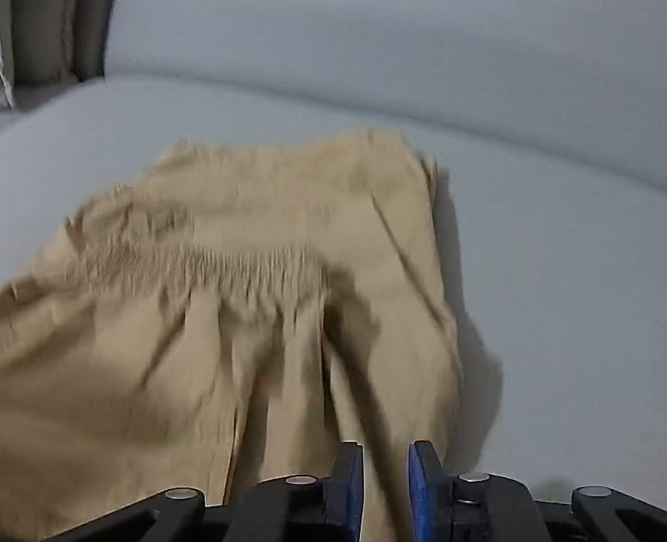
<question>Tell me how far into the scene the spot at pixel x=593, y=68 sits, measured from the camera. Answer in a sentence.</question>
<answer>The z-distance from the camera to the spot at pixel x=593, y=68 is 20 inches.</answer>
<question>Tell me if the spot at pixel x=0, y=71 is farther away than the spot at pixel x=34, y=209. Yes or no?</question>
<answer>Yes</answer>
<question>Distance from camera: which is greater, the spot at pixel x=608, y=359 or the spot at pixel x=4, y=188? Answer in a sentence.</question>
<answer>Of the pair the spot at pixel x=608, y=359 and the spot at pixel x=4, y=188, the one farther out is the spot at pixel x=4, y=188.</answer>
